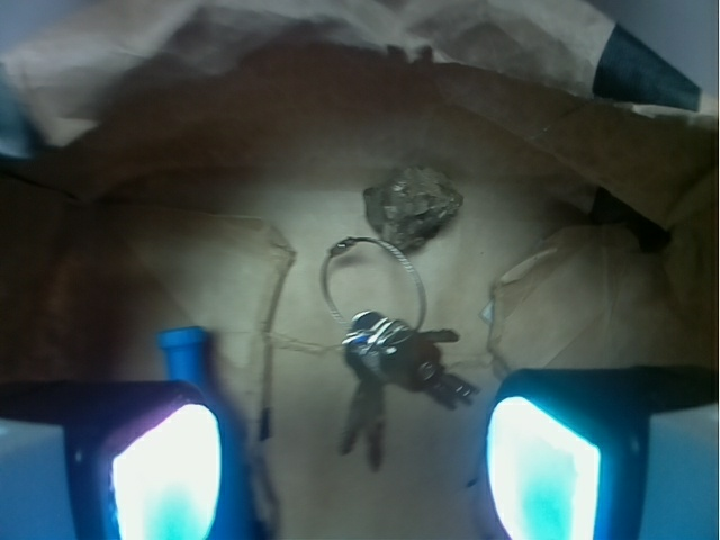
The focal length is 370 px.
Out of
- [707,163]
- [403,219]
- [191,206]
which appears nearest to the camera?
[707,163]

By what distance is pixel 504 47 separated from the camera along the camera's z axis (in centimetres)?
7.7

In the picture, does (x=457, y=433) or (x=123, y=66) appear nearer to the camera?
(x=123, y=66)

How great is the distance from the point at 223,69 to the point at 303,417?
0.445 feet

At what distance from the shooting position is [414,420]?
16.2 centimetres

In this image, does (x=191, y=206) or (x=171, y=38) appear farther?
(x=191, y=206)

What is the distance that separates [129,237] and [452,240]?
0.148 m

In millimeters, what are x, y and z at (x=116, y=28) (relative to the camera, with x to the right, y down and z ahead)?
(-48, -52, 72)

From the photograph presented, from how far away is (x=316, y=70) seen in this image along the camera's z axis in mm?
109

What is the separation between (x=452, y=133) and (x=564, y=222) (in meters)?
0.068

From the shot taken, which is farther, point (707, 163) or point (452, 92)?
point (452, 92)

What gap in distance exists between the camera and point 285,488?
0.159 meters

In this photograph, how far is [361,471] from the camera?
0.160 meters

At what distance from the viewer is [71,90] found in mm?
71

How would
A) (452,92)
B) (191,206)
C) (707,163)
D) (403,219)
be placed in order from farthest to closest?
(191,206) > (403,219) > (452,92) > (707,163)

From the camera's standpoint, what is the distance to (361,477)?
0.525ft

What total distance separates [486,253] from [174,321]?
144mm

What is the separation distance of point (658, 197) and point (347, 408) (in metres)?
0.136

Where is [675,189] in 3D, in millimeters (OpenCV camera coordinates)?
(88, -23, 90)

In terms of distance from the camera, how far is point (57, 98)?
70 mm

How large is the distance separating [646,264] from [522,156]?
68 mm

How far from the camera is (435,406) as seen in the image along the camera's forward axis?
16.3cm

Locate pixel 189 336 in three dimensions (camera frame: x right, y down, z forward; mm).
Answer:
(-57, 23, 138)
